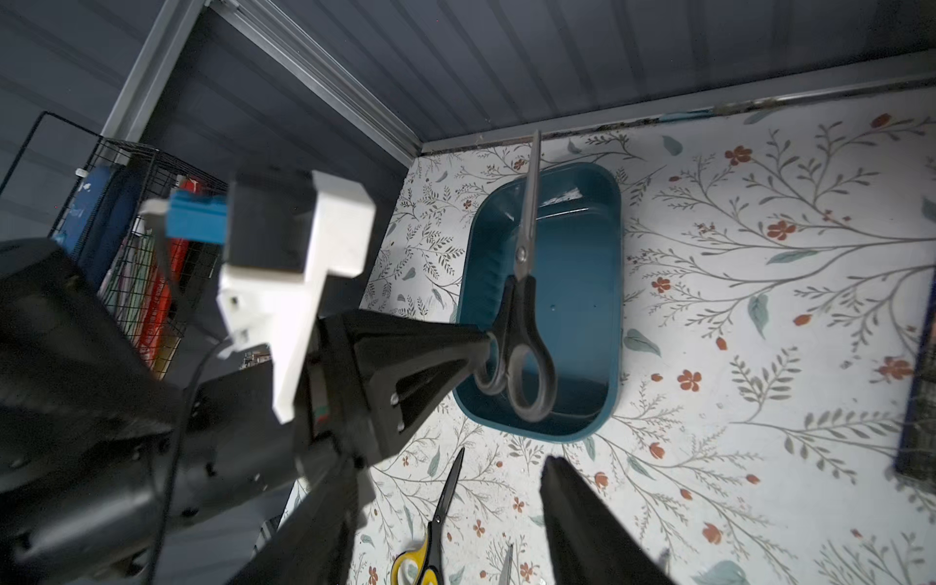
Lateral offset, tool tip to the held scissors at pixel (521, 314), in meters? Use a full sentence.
Taken left-right from the claw, the held scissors at pixel (521, 314) is located 0.033 meters right.
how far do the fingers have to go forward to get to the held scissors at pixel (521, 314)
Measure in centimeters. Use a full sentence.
Looking down the gripper's axis, the fingertips are behind the held scissors at pixel (521, 314) by 8.1 centimeters.
